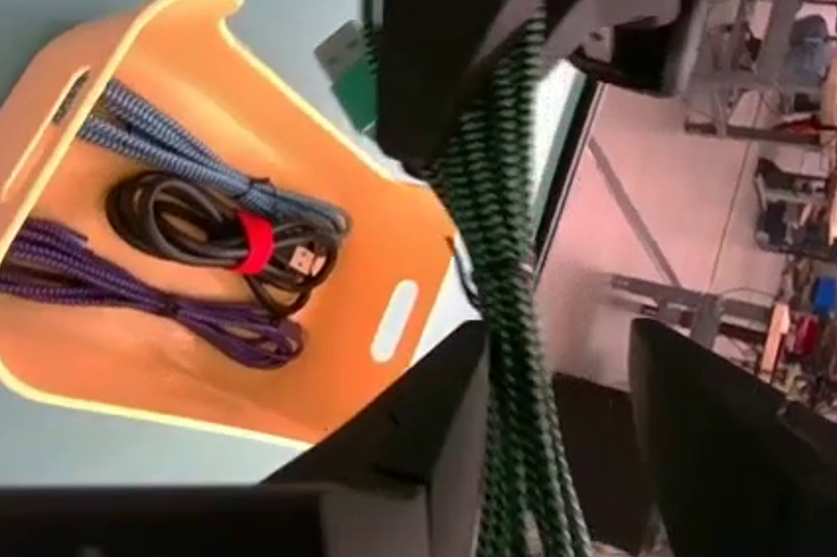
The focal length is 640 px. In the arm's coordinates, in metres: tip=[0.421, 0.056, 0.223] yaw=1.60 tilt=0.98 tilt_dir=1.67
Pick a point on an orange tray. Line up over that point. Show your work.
Orange tray: at (125, 249)
Going straight down, the gripper lands at: (10, 187)
Gap right in the picture ≈ 0.036 m
Gap up in the picture ≈ -0.034 m
Picture right, in the arm's axes = (cos(yaw), sin(yaw)) = (cos(1.60), sin(1.60)) = (-0.029, 1.000)
Picture up, in the arm's axes = (-sin(yaw), cos(yaw)) = (-1.000, -0.029)
Move = gap right × picture right + gap up × picture up = 0.036 × (-0.029, 1.000) + (-0.034) × (-1.000, -0.029) = (0.033, 0.037) m
New position = tip + move = (0.421, 0.056) + (0.033, 0.037) = (0.454, 0.093) m
Distance to move = √(0.033² + 0.037²) = 0.050 m
Already lined up (within 0.02 m)? 0.050 ≥ 0.02, so no
